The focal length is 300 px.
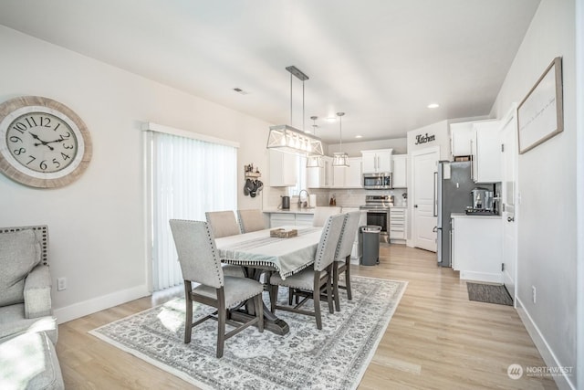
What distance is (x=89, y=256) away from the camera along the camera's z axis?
3021mm

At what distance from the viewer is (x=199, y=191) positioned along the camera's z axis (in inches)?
165

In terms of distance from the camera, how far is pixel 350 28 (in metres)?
2.47

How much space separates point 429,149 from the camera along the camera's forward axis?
5.99 m

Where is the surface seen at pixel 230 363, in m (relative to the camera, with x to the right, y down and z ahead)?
(-0.43, 1.18, 2.08)

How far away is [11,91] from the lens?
2.50 metres

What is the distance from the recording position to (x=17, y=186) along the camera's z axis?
2.54m

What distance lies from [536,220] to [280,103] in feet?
11.0

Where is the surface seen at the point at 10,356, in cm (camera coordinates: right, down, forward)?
(-114, 66, 121)

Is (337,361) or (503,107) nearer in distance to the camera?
(337,361)

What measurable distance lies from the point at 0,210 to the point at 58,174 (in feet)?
1.64

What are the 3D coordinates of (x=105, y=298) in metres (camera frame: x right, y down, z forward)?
(-1.96, 1.08, 3.14)

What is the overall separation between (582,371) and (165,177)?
3.92 m

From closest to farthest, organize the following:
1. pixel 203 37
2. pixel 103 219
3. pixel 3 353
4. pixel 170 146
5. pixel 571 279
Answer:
pixel 3 353 → pixel 571 279 → pixel 203 37 → pixel 103 219 → pixel 170 146

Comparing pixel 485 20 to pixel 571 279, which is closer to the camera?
pixel 571 279

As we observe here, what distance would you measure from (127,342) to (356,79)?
3.51 meters

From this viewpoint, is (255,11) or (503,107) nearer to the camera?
(255,11)

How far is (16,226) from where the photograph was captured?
100 inches

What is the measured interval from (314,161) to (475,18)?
2843 millimetres

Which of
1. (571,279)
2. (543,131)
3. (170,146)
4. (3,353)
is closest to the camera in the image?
(3,353)

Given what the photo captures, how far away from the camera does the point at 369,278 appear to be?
4.14m

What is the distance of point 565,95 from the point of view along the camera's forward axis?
1.70 metres

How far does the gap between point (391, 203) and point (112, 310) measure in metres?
6.16
